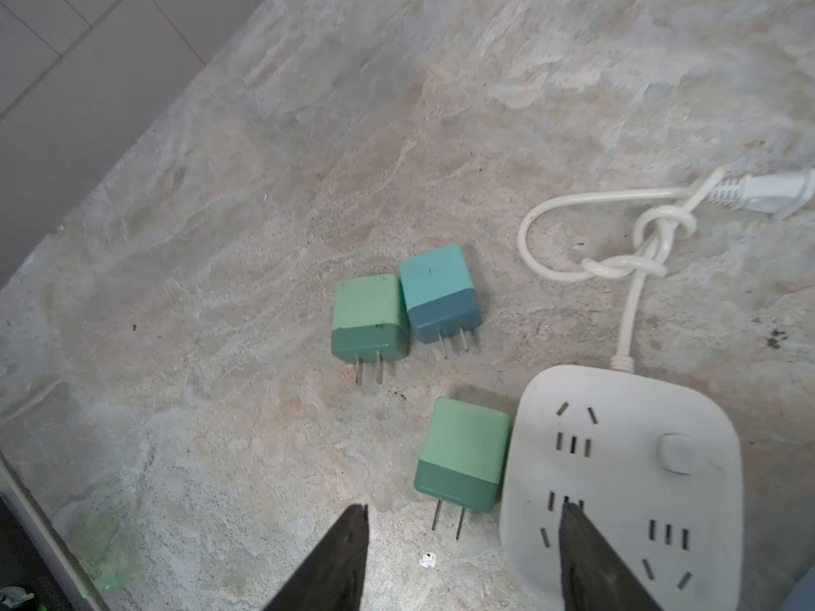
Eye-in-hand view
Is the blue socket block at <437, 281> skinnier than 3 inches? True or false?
True.
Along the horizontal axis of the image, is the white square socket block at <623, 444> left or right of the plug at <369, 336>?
Right.
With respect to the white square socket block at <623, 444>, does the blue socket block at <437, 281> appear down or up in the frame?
Up.
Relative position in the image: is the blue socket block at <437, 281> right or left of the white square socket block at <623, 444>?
Left.
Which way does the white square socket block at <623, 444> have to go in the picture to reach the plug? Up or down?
Up.
